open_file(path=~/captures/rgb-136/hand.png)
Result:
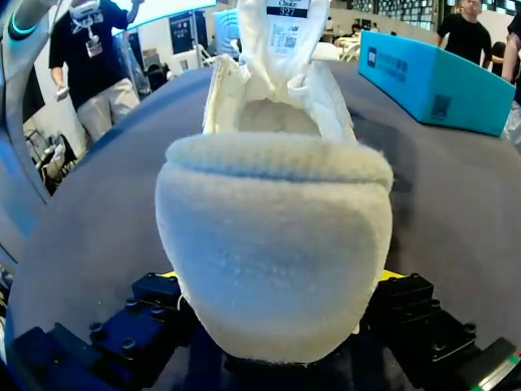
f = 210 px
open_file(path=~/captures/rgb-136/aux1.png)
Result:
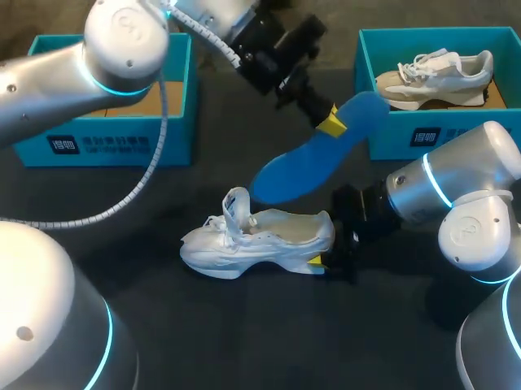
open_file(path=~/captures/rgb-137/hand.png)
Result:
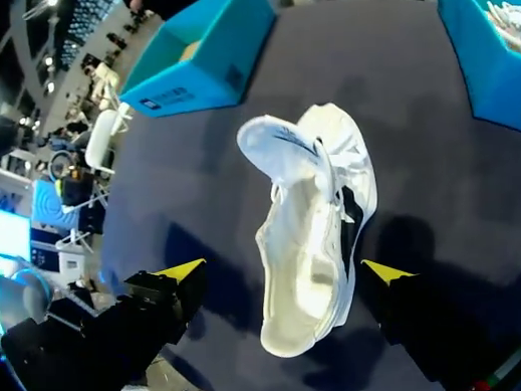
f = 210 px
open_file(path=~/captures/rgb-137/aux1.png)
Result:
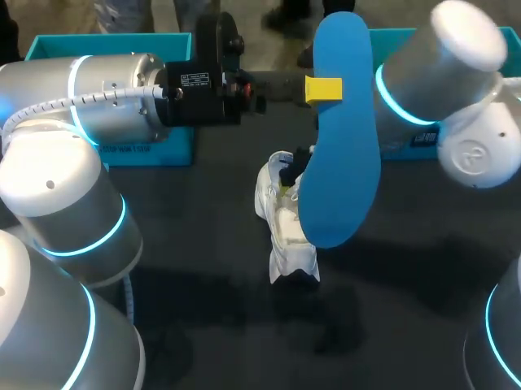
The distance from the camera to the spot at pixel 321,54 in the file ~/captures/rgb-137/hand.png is 1.0ft.
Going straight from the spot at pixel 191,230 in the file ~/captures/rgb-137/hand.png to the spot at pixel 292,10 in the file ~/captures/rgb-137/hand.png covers 1.9ft.
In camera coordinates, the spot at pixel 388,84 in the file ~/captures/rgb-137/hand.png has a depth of 0.8ft.
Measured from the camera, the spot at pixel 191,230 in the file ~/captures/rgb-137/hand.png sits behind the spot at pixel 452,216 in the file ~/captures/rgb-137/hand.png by 0.7ft.
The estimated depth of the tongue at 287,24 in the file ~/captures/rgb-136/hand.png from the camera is 0.4ft.
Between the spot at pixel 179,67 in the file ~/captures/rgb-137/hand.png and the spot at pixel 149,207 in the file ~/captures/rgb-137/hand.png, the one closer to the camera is the spot at pixel 179,67 in the file ~/captures/rgb-137/hand.png.
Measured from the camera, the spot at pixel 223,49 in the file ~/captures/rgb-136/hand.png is 8.2ft away.
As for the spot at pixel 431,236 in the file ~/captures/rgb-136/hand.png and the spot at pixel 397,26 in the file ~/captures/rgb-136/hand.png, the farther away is the spot at pixel 397,26 in the file ~/captures/rgb-136/hand.png.
